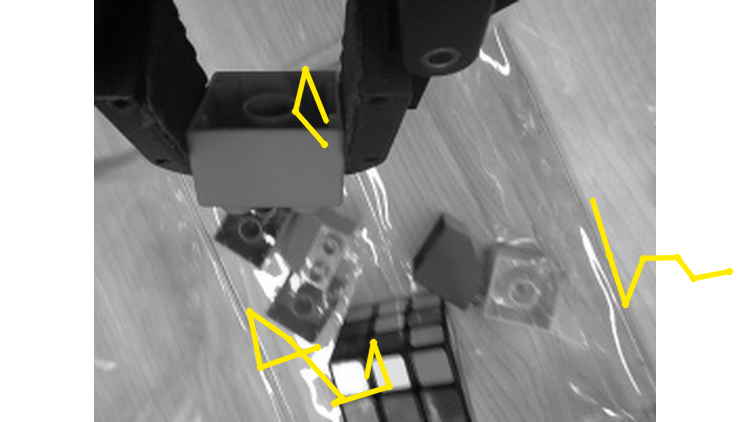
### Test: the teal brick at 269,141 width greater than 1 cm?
Yes.

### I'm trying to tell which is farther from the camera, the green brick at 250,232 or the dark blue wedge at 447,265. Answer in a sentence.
Comparing the dark blue wedge at 447,265 and the green brick at 250,232, the more distant object is the green brick.

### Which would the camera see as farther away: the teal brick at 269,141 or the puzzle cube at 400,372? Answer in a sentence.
Of the teal brick at 269,141 and the puzzle cube at 400,372, the one with the larger depth is the puzzle cube.

